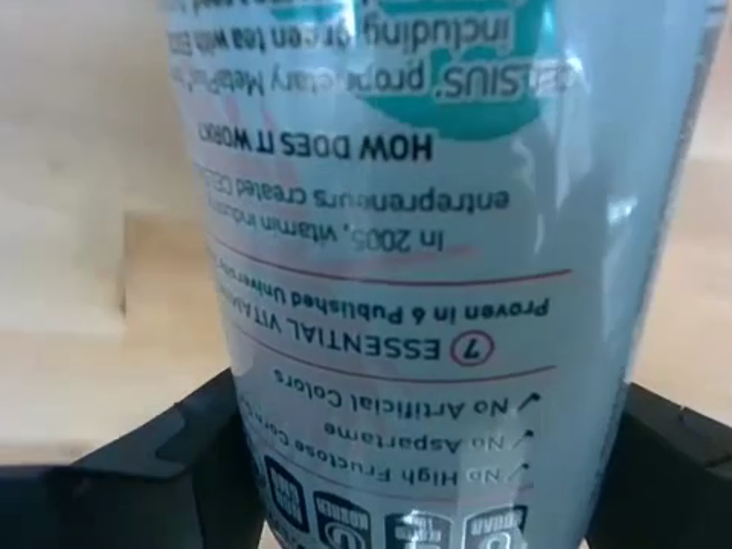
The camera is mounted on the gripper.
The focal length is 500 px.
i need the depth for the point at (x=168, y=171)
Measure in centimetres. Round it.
12

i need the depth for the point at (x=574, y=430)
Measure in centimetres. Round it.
6

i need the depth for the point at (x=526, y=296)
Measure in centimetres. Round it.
5

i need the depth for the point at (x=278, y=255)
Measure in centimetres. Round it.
5

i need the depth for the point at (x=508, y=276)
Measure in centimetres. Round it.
5

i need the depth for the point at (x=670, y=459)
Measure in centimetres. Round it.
6

